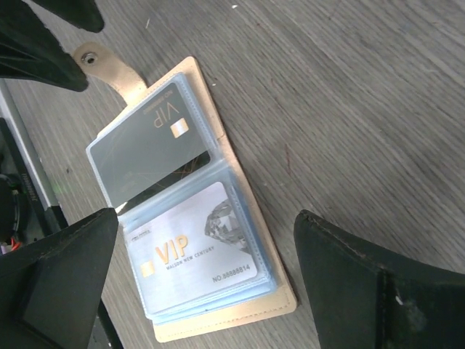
Prompt: If you pan a magnifier upward starting at the photo's bottom edge, which of the dark grey VIP credit card at (152, 152) or the pale VIP credit card at (188, 250) does it pass over first?
Response: the pale VIP credit card

Prompt: If fog creeps into the image from the top edge, which of the pale VIP credit card at (188, 250) or the dark grey VIP credit card at (152, 152) is swallowed first?
Response: the dark grey VIP credit card

